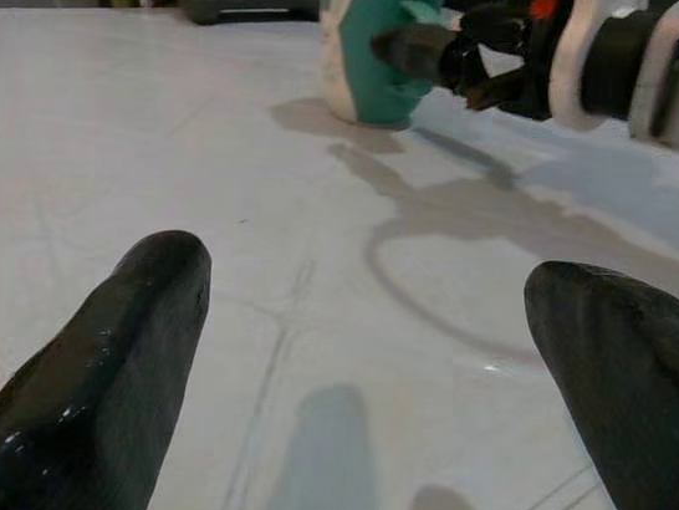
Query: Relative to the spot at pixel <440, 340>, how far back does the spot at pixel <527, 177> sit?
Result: 12.7 centimetres
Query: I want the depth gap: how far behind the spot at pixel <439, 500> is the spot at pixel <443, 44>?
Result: 12.5 centimetres
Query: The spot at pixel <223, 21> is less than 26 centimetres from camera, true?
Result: no
